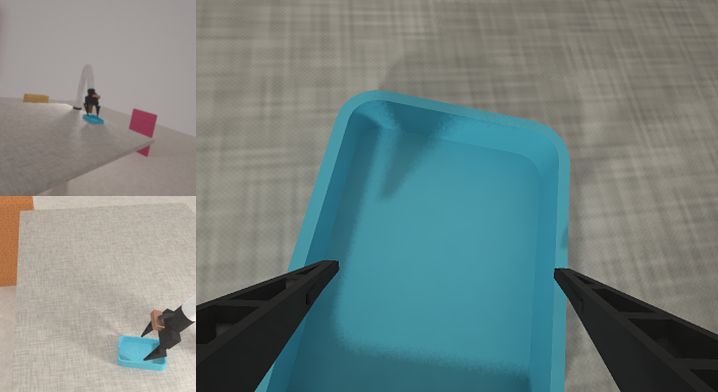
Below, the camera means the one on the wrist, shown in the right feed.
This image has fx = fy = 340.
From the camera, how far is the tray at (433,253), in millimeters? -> around 173 millimeters
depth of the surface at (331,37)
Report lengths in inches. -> around 8.4 inches
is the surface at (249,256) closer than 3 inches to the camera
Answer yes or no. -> no
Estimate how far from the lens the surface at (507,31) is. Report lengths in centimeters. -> around 23.5 centimeters
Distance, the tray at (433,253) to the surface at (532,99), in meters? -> around 0.117 meters
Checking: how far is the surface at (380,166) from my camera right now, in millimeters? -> around 185 millimeters
